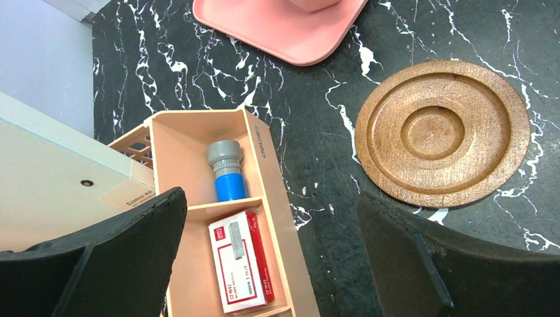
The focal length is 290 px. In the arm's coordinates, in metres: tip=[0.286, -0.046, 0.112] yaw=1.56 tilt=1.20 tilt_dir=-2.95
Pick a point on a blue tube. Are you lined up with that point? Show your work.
Blue tube: at (230, 181)
Going straight down, the gripper lands at: (327, 212)
Error right in the image ≈ -0.080 m
Error up in the image ≈ 0.028 m
Image right, in the arm's axes = (cos(yaw), sin(yaw)) = (cos(1.56), sin(1.56)) = (0.011, 1.000)
Image up, in the arm's axes = (-sin(yaw), cos(yaw)) = (-1.000, 0.011)
Move = error right · image right + error up · image up = -0.080 · (0.011, 1.000) + 0.028 · (-1.000, 0.011) = (-0.029, -0.080) m
Target = tip + move = (0.286, -0.046) + (-0.029, -0.080) = (0.257, -0.126) m
Distance to move = √((-0.029)² + (-0.080)²) = 0.085 m
Lined up (within 0.02 m)? 0.085 ≥ 0.02, so no
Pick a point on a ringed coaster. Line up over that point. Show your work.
Ringed coaster: at (444, 128)
Going straight down, the gripper lands at: (327, 212)
Error right in the image ≈ 0.091 m
Error up in the image ≈ 0.055 m
Image right, in the arm's axes = (cos(yaw), sin(yaw)) = (cos(1.56), sin(1.56)) = (0.011, 1.000)
Image up, in the arm's axes = (-sin(yaw), cos(yaw)) = (-1.000, 0.011)
Move = error right · image right + error up · image up = 0.091 · (0.011, 1.000) + 0.055 · (-1.000, 0.011) = (-0.054, 0.092) m
Target = tip + move = (0.286, -0.046) + (-0.054, 0.092) = (0.232, 0.046) m
Distance to move = √((-0.054)² + 0.092²) = 0.107 m
Lined up before the move (within 0.02 m)? 0.107 ≥ 0.02, so no
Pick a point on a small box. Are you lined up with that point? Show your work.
Small box: at (242, 269)
Going straight down, the gripper lands at: (327, 212)
Error right in the image ≈ -0.056 m
Error up in the image ≈ -0.044 m
Image right, in the arm's axes = (cos(yaw), sin(yaw)) = (cos(1.56), sin(1.56)) = (0.011, 1.000)
Image up, in the arm's axes = (-sin(yaw), cos(yaw)) = (-1.000, 0.011)
Move = error right · image right + error up · image up = -0.056 · (0.011, 1.000) + (-0.044) · (-1.000, 0.011) = (0.043, -0.056) m
Target = tip + move = (0.286, -0.046) + (0.043, -0.056) = (0.329, -0.102) m
Distance to move = √(0.043² + (-0.056)²) = 0.071 m
Lined up (within 0.02 m)? 0.071 ≥ 0.02, so no
